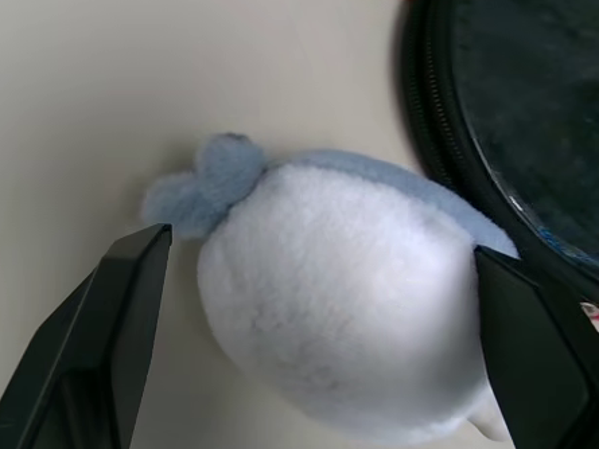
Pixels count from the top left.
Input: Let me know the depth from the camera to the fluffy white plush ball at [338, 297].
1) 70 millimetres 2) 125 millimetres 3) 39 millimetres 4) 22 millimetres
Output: 2)
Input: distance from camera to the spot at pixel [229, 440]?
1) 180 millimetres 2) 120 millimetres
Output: 1)
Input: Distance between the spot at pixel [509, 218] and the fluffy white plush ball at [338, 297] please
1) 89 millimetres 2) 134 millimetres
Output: 1)
